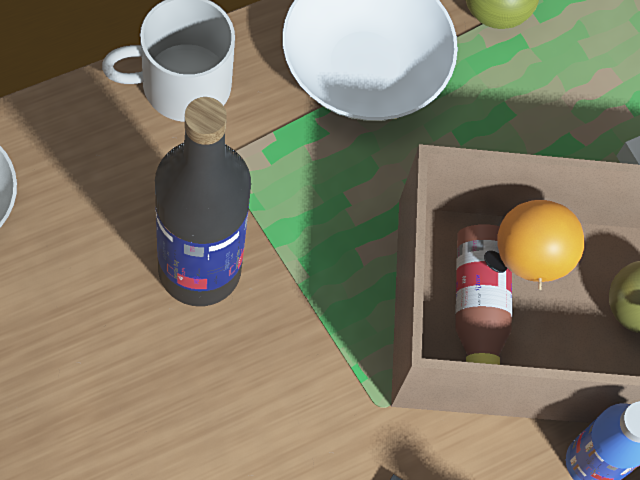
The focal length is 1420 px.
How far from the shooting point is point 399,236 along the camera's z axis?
1.303 m

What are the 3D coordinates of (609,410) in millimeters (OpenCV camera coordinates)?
(237, 140, 1162)

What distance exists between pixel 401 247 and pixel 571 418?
0.214m

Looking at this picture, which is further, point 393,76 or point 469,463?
point 393,76

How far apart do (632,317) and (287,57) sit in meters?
0.396

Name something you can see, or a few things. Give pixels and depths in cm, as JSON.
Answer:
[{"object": "bowl", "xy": [370, 54], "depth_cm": 138.2}, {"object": "bottle", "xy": [481, 296], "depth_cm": 124.5}]

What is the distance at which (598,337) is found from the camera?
1.293m

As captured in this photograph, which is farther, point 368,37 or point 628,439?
point 368,37

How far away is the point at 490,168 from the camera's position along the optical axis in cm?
123.7

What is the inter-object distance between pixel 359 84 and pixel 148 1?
93.8 centimetres

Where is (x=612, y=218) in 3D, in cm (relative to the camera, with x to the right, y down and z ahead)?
(27.2, -2.0, 132.1)

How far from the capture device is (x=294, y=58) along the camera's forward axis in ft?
4.415

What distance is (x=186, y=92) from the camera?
128.9 cm

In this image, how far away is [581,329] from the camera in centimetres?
129.4

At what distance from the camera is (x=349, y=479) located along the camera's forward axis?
122.7 centimetres

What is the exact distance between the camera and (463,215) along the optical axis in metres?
1.327

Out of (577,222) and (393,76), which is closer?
(577,222)

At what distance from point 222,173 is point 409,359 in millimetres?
226
